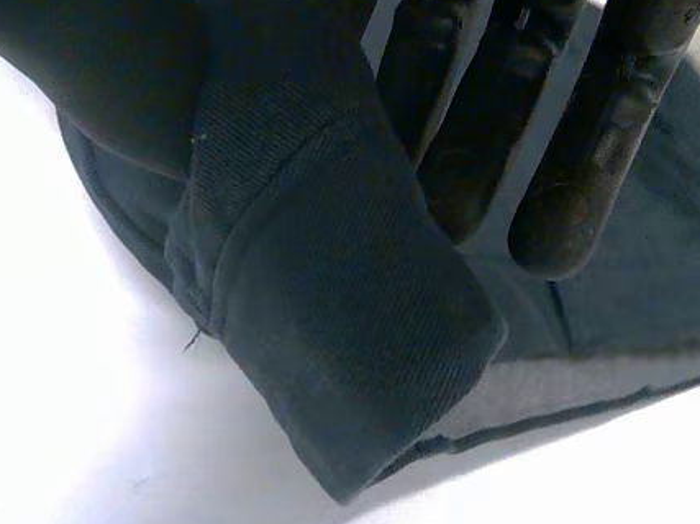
which one closer to camera, the surface at column 554, row 457 or the surface at column 136, row 496?

The surface at column 136, row 496.

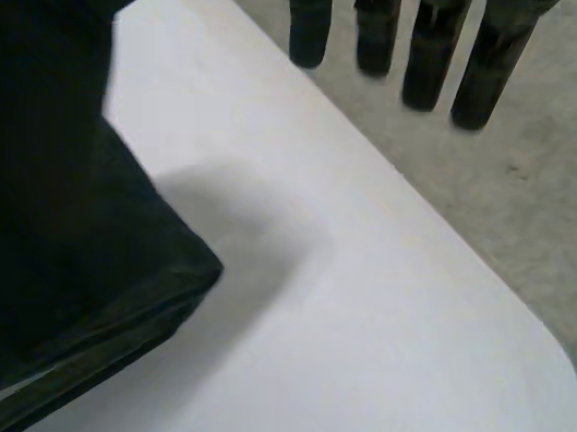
which one closer to camera, the surface at column 338, row 138 or the surface at column 405, row 406?

The surface at column 405, row 406.

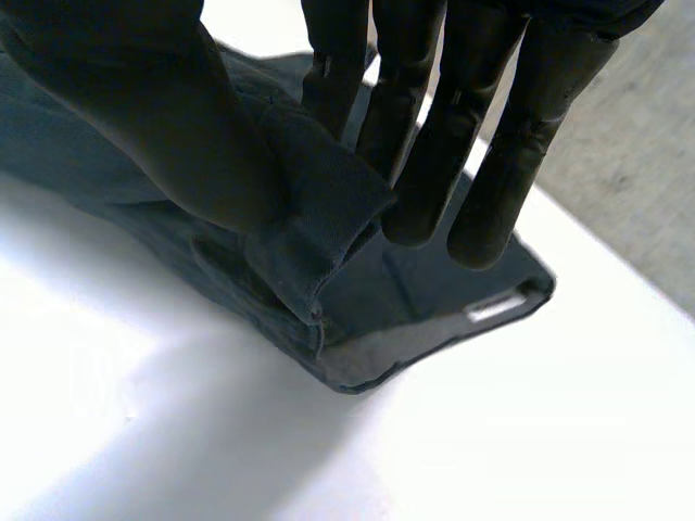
which one closer to camera, the surface at column 441, row 145 or the surface at column 607, row 339?

The surface at column 441, row 145.

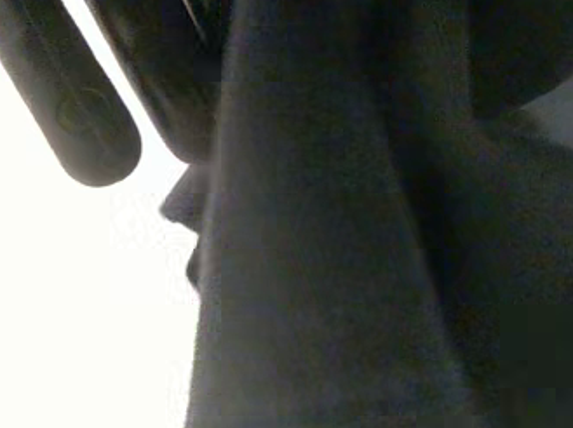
which one closer to camera, the surface at column 112, row 336 or the surface at column 161, row 171?

The surface at column 112, row 336.

